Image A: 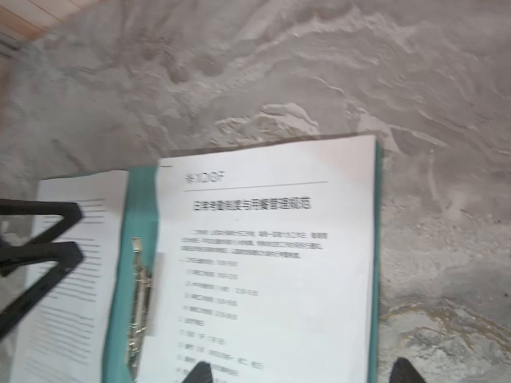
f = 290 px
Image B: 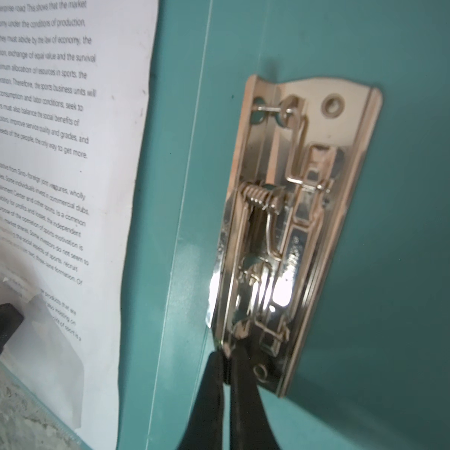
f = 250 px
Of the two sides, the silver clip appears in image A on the left.
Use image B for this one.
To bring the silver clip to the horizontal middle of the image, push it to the left.
